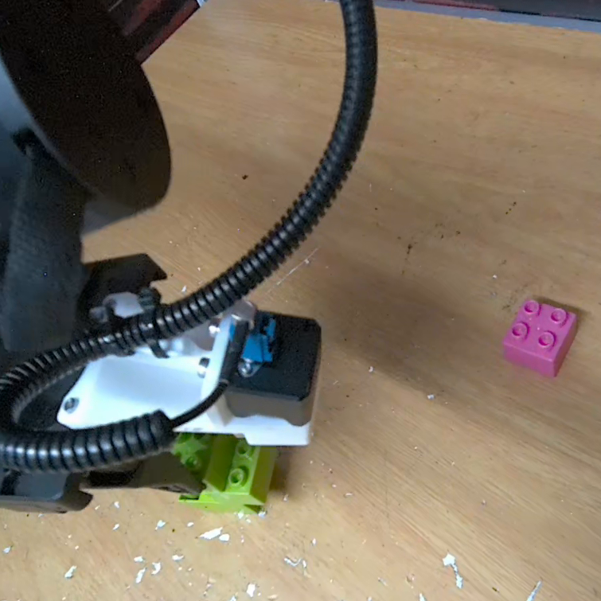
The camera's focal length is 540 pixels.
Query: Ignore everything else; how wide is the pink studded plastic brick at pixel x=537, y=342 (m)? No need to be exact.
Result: About 0.03 m.
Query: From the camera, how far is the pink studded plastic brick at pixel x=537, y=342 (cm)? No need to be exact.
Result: About 30 cm from the camera.
